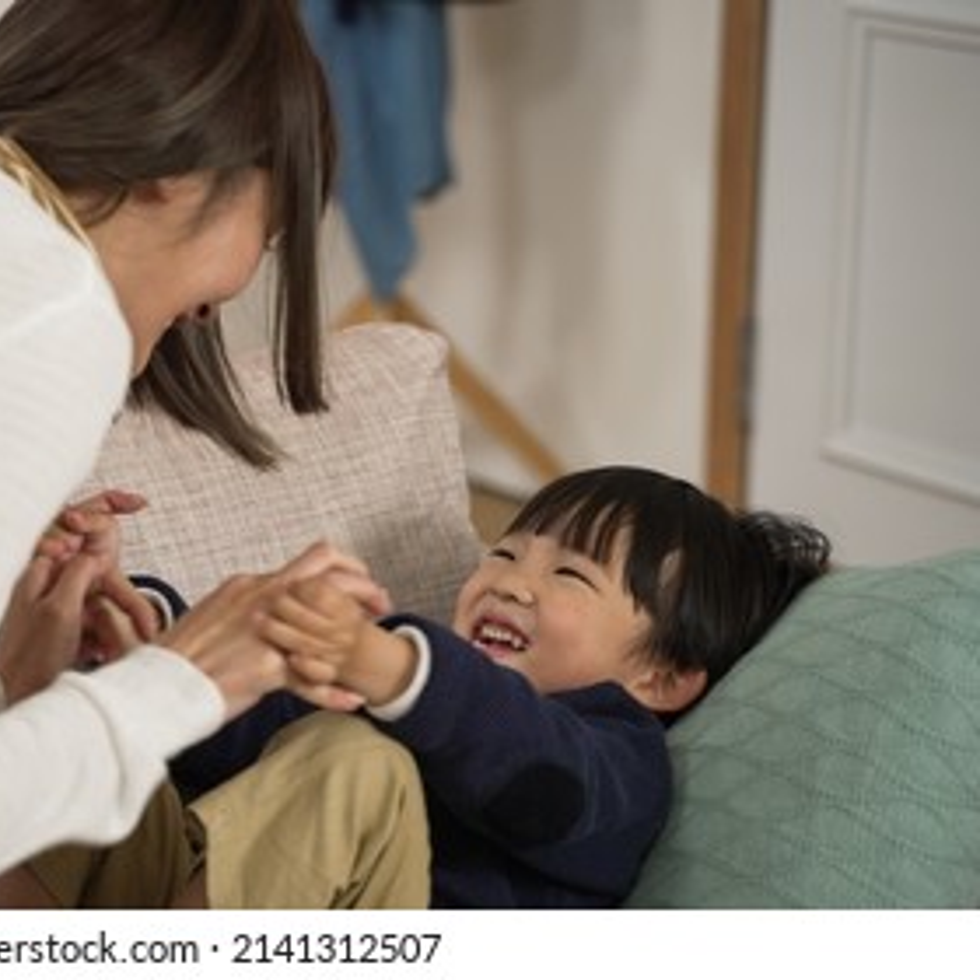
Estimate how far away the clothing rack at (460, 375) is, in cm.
563.6
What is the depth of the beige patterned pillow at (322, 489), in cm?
352.7
